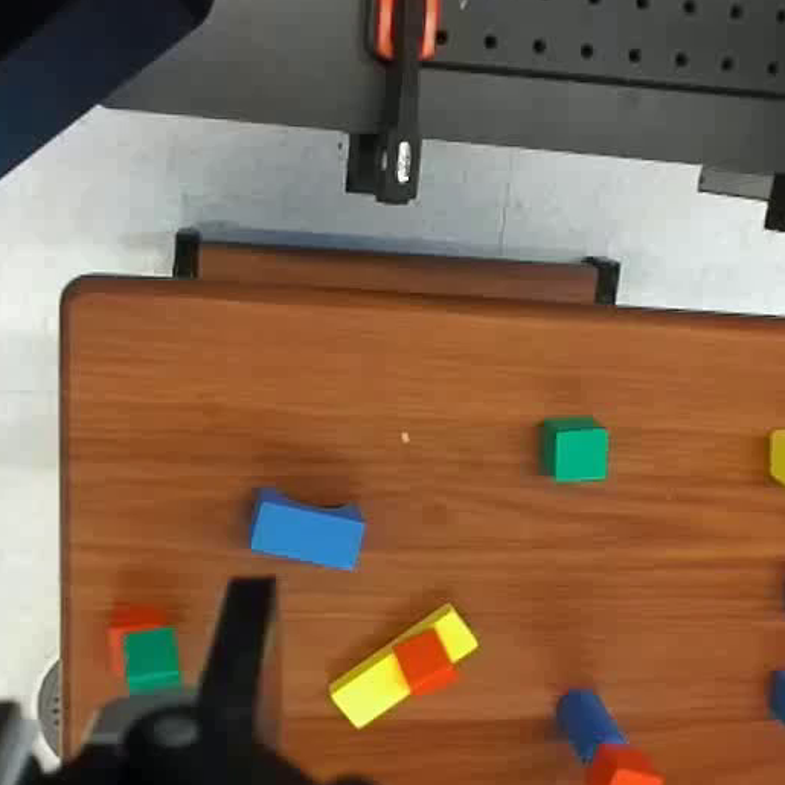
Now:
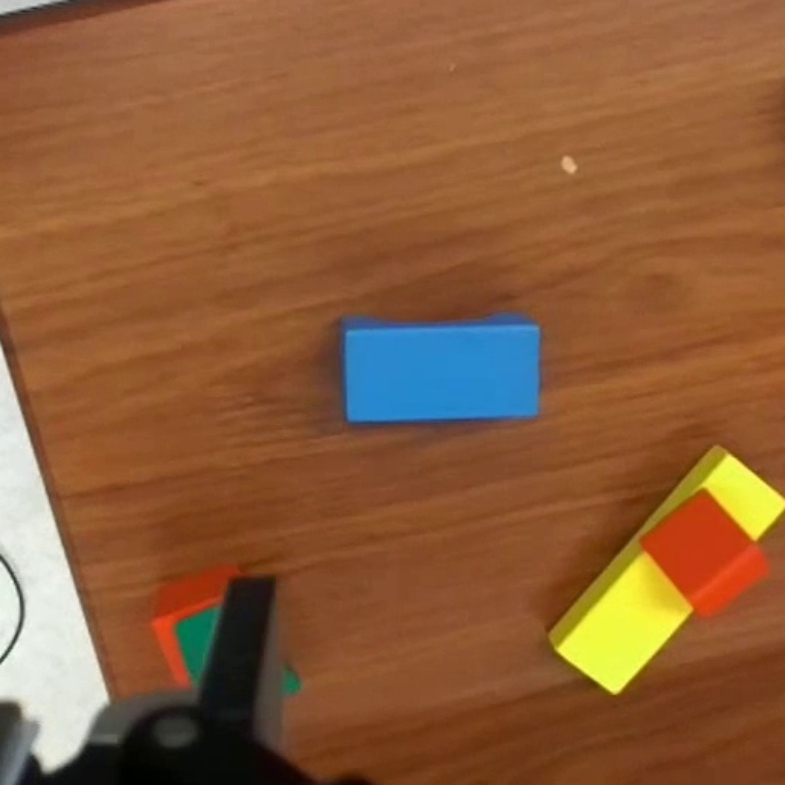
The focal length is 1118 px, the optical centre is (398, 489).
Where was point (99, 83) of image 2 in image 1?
[161, 332]
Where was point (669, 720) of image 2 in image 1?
[382, 749]
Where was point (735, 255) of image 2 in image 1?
[482, 505]
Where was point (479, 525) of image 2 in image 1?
[306, 615]
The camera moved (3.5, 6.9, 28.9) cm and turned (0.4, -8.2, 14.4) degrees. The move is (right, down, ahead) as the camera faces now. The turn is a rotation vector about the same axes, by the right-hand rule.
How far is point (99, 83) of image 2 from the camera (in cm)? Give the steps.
Same point in image 1: (161, 332)
Lens distortion: small
Without the rotation = (161, 332) rotated by (-0.4, 8.2, -14.4) degrees = (293, 386)
Disparity in y = 386 - 83 = 303 px
Pixels from centre = 386 - 489 = -103 px
Depth = (focal length * move down - pixels from centre * move ahead) / disparity = (1118 * 6.9 - (-103) * 28.9) / 303 = (7714.2 - (-2976.7)) / 303 = 10690.9 / 303 = 35.3 cm
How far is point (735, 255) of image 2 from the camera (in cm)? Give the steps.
Same point in image 1: (482, 505)
Lens distortion: small
Without the rotation = (482, 505) rotated by (-0.4, 8.2, -14.4) degrees = (646, 471)
Disparity in y = 471 - 255 = 216 px
Pixels from centre = 471 - 489 = -18 px
Depth = (focal length * move down - pixels from centre * move ahead) / disparity = (1118 * 6.9 - (-18) * 28.9) / 216 = (7714.2 - (-520.2)) / 216 = 8234.4 / 216 = 38.1 cm
